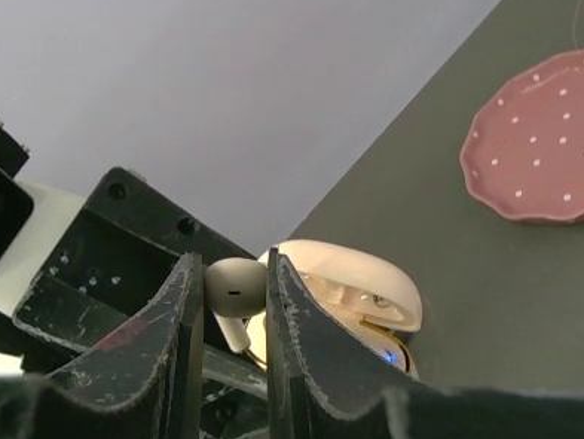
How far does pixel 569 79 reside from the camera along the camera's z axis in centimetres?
57.7

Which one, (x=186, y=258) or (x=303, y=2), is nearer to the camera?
(x=186, y=258)

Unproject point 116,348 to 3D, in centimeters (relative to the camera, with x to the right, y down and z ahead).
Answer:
(-2.6, 1.9, 8.7)

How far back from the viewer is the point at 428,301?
1.816 feet

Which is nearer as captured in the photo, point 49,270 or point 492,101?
point 49,270

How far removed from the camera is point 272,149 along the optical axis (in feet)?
2.450

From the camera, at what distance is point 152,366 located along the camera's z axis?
0.261ft

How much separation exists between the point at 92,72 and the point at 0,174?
442 mm

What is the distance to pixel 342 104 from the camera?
76.1cm

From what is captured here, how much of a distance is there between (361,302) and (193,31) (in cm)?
54.9

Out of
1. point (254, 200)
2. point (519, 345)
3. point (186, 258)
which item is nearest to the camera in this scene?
point (186, 258)

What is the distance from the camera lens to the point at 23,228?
235 millimetres

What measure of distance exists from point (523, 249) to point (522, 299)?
4.9cm

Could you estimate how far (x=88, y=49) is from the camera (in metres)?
0.611

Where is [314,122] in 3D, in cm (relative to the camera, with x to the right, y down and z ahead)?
(2.8, -12.6, 75.6)

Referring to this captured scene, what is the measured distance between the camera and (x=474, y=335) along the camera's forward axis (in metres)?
0.505

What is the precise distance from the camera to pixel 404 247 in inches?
24.07

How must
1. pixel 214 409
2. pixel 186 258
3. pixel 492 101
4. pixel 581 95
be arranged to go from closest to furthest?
pixel 186 258, pixel 214 409, pixel 581 95, pixel 492 101

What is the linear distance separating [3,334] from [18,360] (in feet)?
0.210

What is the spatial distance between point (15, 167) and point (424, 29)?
0.645m

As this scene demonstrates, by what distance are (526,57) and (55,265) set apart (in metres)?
0.587

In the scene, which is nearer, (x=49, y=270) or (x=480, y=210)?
(x=49, y=270)

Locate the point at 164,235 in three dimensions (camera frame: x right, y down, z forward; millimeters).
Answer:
(-50, 6, 225)
